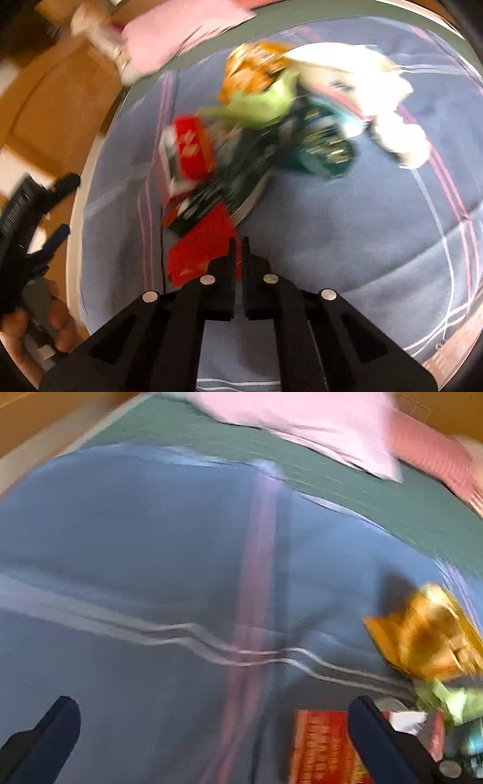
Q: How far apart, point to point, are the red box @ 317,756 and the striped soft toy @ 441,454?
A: 97cm.
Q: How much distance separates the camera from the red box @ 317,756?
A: 18cm.
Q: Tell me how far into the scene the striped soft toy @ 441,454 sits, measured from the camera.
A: 80cm.
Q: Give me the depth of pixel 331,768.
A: 18cm.
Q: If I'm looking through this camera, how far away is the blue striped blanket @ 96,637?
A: 22cm.
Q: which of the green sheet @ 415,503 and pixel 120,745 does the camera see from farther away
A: The green sheet @ 415,503.
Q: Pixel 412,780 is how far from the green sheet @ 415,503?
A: 69cm.
